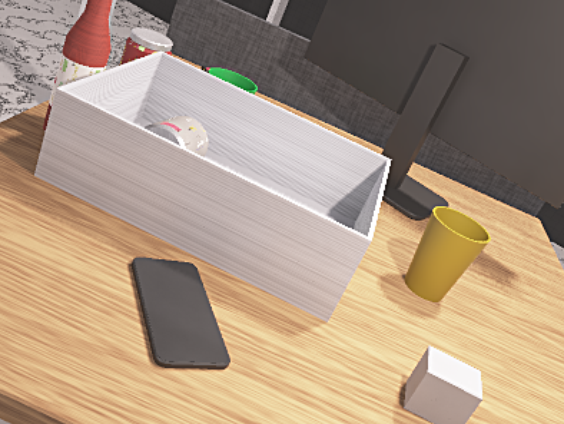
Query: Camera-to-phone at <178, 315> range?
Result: Around 26 inches
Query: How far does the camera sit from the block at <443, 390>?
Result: Around 26 inches
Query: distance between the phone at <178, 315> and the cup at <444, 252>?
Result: Around 15 inches
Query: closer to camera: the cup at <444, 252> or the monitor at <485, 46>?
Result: The cup
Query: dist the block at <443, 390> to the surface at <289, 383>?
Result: Around 6 inches
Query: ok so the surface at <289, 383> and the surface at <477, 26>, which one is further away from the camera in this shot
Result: The surface at <477, 26>
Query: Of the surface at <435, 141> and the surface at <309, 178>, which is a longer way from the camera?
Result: The surface at <435, 141>
